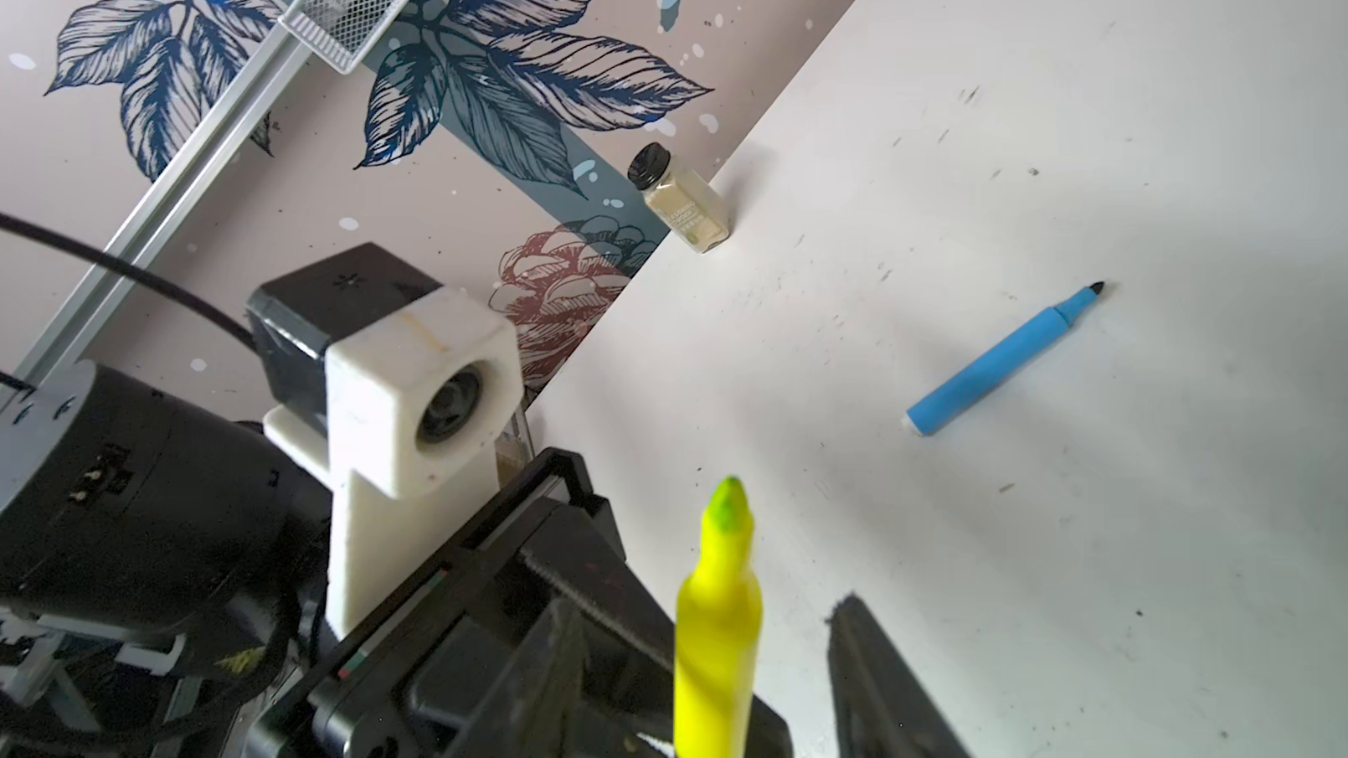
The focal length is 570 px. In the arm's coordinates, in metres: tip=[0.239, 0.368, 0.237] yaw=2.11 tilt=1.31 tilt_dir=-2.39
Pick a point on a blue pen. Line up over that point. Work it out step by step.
Blue pen: pixel (1039, 332)
Going straight down, the gripper lands at: (699, 623)
Offset right in the image ~ 0.068 m
Offset up in the image ~ 0.167 m
Image right, in the arm's axes = (cos(yaw), sin(yaw)) = (cos(2.11), sin(2.11)) = (-0.513, 0.858)
Image up, in the arm's axes = (-sin(yaw), cos(yaw)) = (-0.858, -0.513)
Move = offset right * image right + offset up * image up = 0.068 * (-0.513, 0.858) + 0.167 * (-0.858, -0.513) = (-0.178, -0.027) m
Target = tip + move = (0.239, 0.368) + (-0.178, -0.027) = (0.061, 0.341) m
Length of the move = sqrt((-0.178)**2 + (-0.027)**2) = 0.180 m
Lined up before moving (within 0.02 m)? 0.180 >= 0.02, so no
